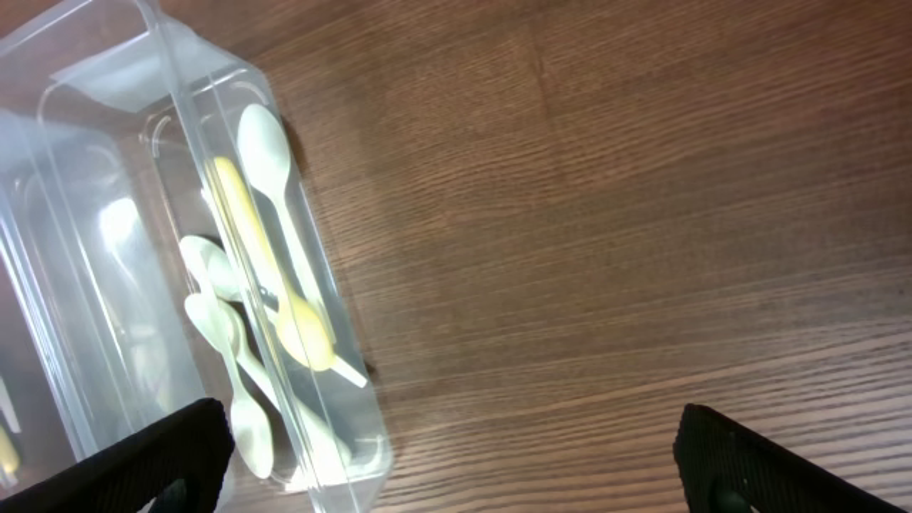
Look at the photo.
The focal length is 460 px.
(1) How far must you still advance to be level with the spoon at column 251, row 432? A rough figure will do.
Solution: ~17 centimeters
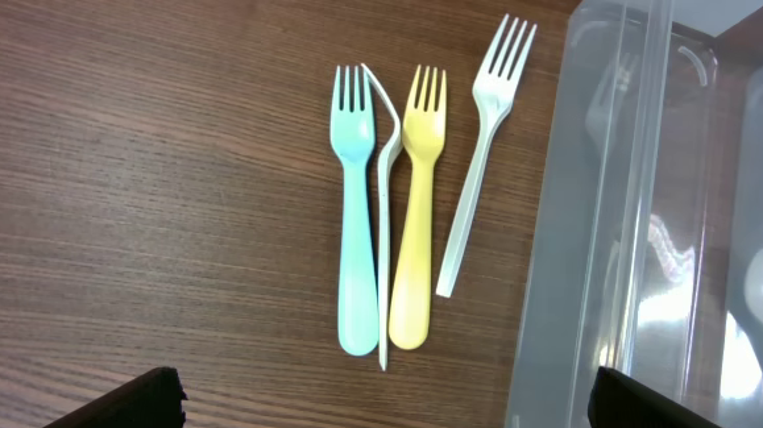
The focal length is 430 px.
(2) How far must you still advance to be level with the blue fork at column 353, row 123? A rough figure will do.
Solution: ~17 centimeters
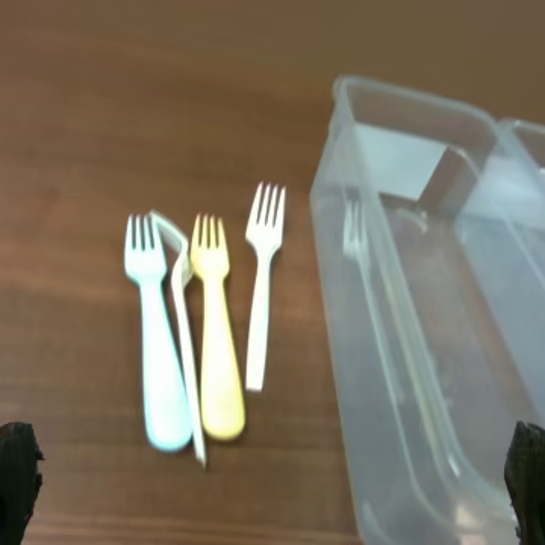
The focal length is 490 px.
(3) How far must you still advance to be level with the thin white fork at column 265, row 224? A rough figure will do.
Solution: ~27 centimeters
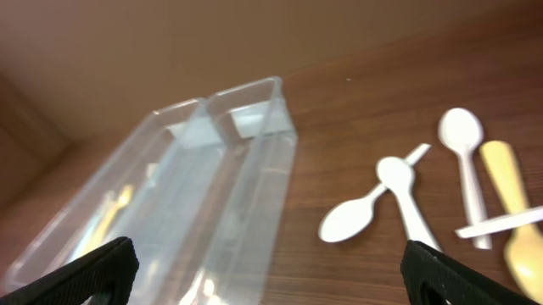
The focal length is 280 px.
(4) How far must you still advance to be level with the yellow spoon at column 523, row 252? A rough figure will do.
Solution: ~8 centimeters
